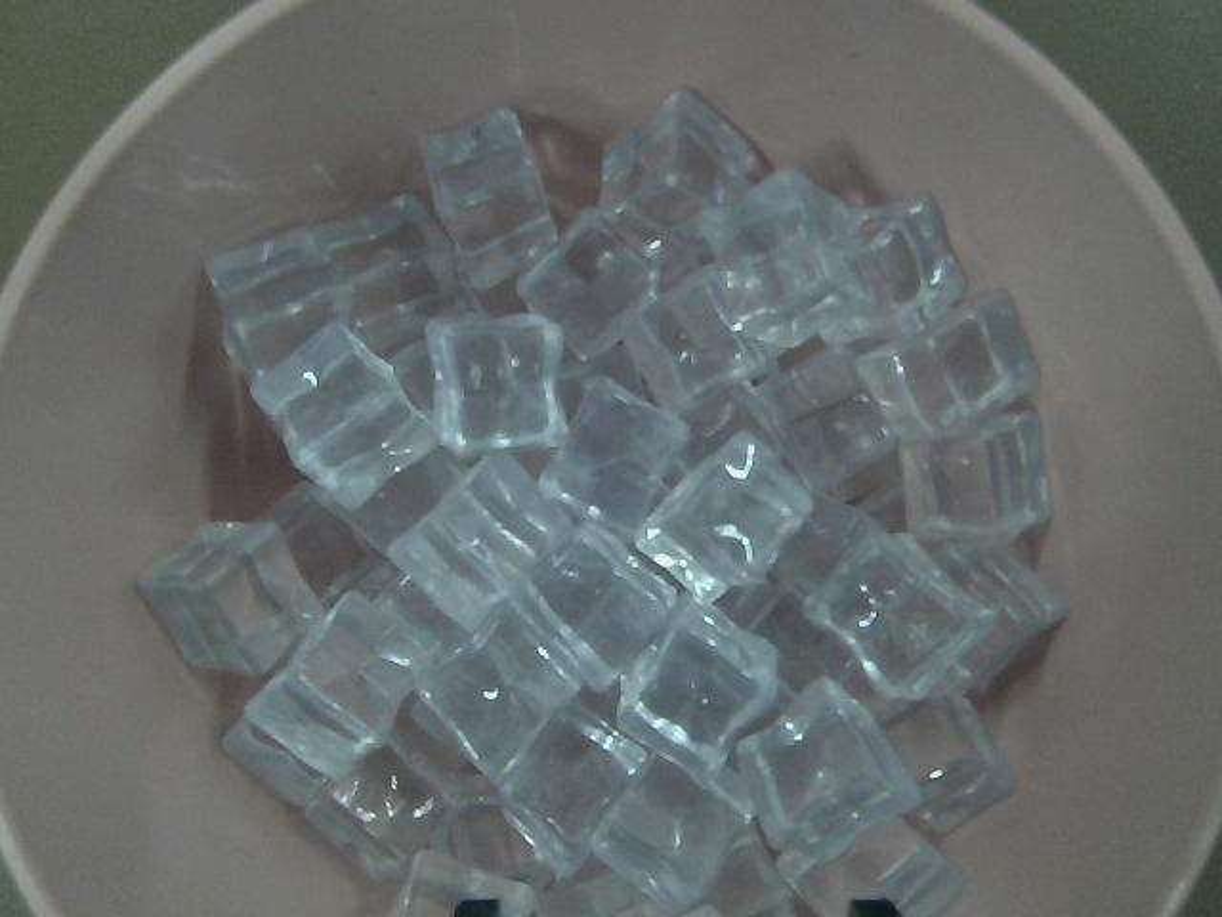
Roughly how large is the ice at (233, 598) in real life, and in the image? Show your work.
Actual size ≈ 2.9 cm
Opposite edges: (192, 536), (276, 662)
Size in pixels = sqrt((276 - 192)^2 + (662 - 536)^2) = 151 px
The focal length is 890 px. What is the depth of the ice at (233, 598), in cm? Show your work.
Distance from the camera = focal length * actual size / size in pixels = 890 * 2.9 / 151 = 17.1 cm
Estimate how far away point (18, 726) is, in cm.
13.3
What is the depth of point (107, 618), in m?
0.155
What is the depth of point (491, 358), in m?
0.163
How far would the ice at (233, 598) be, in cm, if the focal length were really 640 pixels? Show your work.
Distance from the camera = focal length * actual size / size in pixels = 640 * 2.9 / 151 = 12.3 cm
